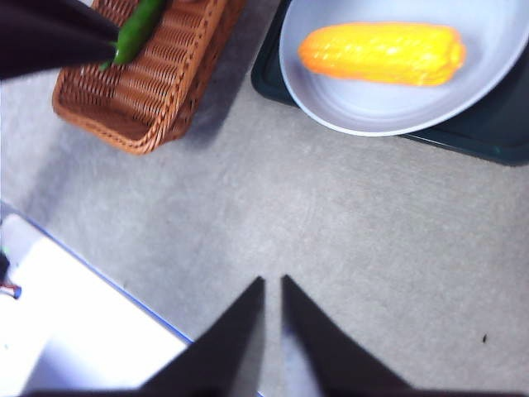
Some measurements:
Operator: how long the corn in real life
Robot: Approx. 13.4cm.
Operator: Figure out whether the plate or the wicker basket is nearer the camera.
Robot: The plate.
